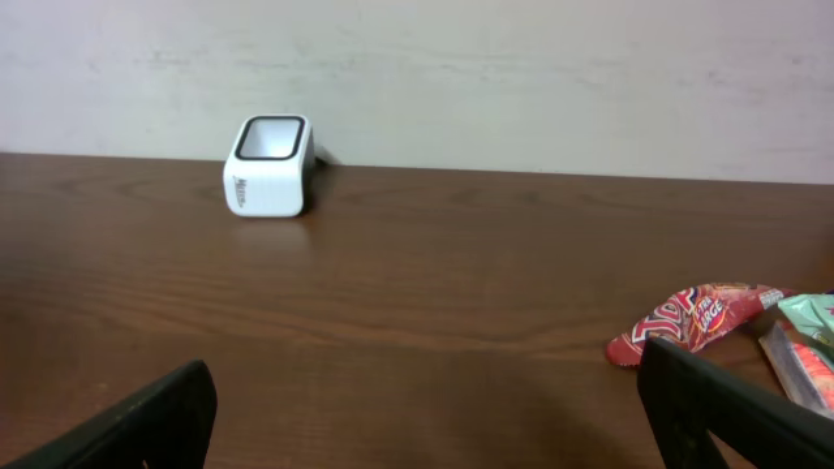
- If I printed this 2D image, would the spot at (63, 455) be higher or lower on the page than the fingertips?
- lower
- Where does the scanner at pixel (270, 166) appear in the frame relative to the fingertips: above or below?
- above
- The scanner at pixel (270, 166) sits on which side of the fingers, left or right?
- left
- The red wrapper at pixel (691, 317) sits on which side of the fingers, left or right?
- right
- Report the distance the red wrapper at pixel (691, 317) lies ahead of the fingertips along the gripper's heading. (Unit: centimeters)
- 19.0 cm
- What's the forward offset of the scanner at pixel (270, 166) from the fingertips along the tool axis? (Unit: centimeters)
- 38.3 cm
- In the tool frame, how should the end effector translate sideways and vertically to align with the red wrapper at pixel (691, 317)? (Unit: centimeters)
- 20.8 cm right / 11.7 cm down
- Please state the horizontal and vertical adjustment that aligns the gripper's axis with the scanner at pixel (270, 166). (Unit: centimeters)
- 16.1 cm left / 5.6 cm down
